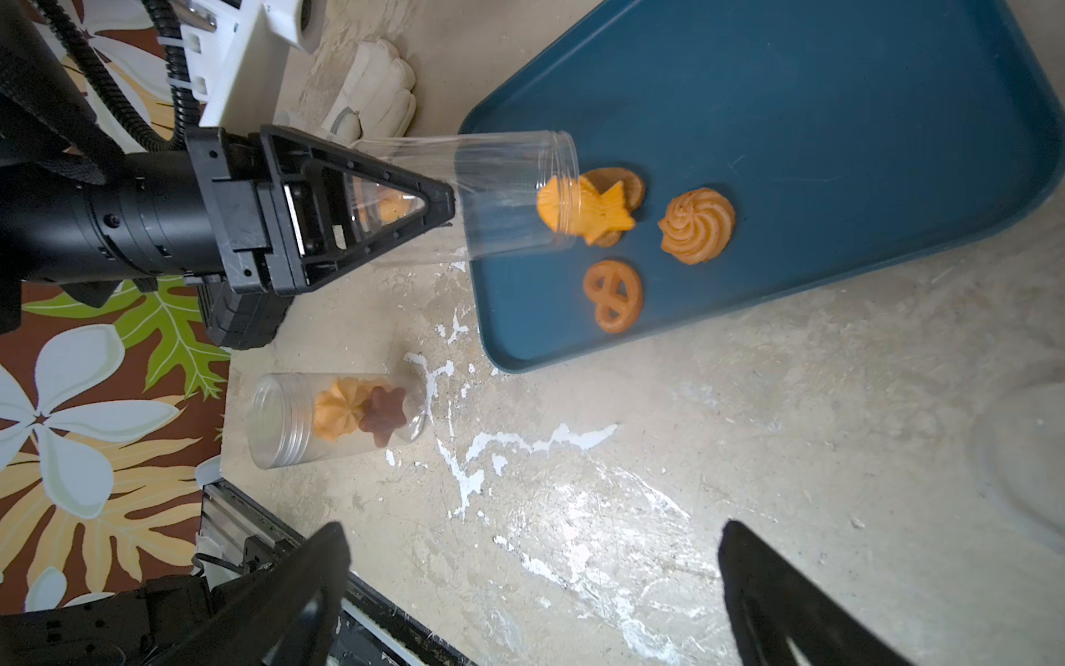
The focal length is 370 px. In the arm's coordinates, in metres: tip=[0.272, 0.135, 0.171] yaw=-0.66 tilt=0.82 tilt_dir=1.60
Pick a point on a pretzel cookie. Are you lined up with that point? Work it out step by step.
Pretzel cookie: at (613, 293)
Going straight down, the gripper lands at: (681, 454)
Error right in the image ≈ -0.036 m
Error up in the image ≈ 0.095 m
Image right, in the arm's axes = (cos(yaw), sin(yaw)) = (cos(-0.66), sin(-0.66)) = (0.790, -0.613)
Image up, in the arm's axes = (-sin(yaw), cos(yaw)) = (0.613, 0.790)
Move = error right × image right + error up × image up = -0.036 × (0.790, -0.613) + 0.095 × (0.613, 0.790) = (0.030, 0.097) m
Target = tip + move = (0.272, 0.135) + (0.030, 0.097) = (0.302, 0.232) m
Length of the move = √(0.030² + 0.097²) = 0.102 m
Lined up (within 0.02 m)? 0.102 ≥ 0.02, so no
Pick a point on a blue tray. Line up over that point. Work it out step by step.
Blue tray: at (806, 115)
Going straight down, the gripper lands at: (681, 454)
Error right in the image ≈ 0.074 m
Error up in the image ≈ 0.172 m
Image right, in the arm's axes = (cos(yaw), sin(yaw)) = (cos(-0.66), sin(-0.66)) = (0.790, -0.613)
Image up, in the arm's axes = (-sin(yaw), cos(yaw)) = (0.613, 0.790)
Move = error right × image right + error up × image up = 0.074 × (0.790, -0.613) + 0.172 × (0.613, 0.790) = (0.164, 0.091) m
Target = tip + move = (0.272, 0.135) + (0.164, 0.091) = (0.436, 0.226) m
Length of the move = √(0.164² + 0.091²) = 0.188 m
Lined up before moving (within 0.02 m)? 0.188 ≥ 0.02, so no
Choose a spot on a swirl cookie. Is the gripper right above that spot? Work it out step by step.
Swirl cookie: at (698, 223)
Going straight down, the gripper lands at: (681, 454)
Error right in the image ≈ 0.020 m
Error up in the image ≈ 0.124 m
Image right, in the arm's axes = (cos(yaw), sin(yaw)) = (cos(-0.66), sin(-0.66)) = (0.790, -0.613)
Image up, in the arm's axes = (-sin(yaw), cos(yaw)) = (0.613, 0.790)
Move = error right × image right + error up × image up = 0.020 × (0.790, -0.613) + 0.124 × (0.613, 0.790) = (0.092, 0.086) m
Target = tip + move = (0.272, 0.135) + (0.092, 0.086) = (0.364, 0.221) m
Length of the move = √(0.092² + 0.086²) = 0.126 m
Lined up (within 0.02 m)? 0.126 ≥ 0.02, so no
